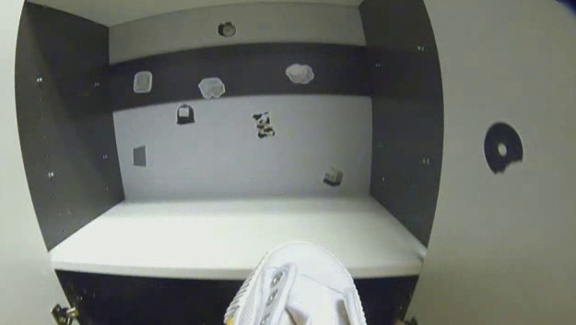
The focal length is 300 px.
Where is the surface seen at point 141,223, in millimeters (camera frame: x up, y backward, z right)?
(-98, -390, -217)

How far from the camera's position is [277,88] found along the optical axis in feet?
1.714

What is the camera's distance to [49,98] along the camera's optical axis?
0.304m

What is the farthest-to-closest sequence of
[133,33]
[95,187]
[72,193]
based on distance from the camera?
[133,33]
[95,187]
[72,193]

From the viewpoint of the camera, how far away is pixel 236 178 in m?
0.548

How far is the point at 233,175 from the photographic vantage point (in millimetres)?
547

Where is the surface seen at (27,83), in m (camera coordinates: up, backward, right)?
(0.142, -0.251, -0.307)

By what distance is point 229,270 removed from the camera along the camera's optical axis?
268 millimetres

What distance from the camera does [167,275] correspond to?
0.870 feet

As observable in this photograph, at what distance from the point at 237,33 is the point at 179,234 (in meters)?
0.414

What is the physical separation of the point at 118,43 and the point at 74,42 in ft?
0.437

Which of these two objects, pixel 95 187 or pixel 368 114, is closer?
pixel 95 187

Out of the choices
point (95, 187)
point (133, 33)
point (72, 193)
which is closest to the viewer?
point (72, 193)

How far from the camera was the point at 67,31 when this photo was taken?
0.330m

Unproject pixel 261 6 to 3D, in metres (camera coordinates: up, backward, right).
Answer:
(0.344, -0.493, -0.030)

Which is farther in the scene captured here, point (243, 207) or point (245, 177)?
point (245, 177)

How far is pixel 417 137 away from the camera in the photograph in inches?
14.01

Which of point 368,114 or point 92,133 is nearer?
point 92,133

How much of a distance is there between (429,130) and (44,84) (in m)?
0.493

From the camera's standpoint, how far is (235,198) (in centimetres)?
53.2

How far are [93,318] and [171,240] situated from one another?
0.741ft

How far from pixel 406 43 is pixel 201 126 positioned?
383 mm

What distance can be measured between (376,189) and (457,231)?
0.273 meters
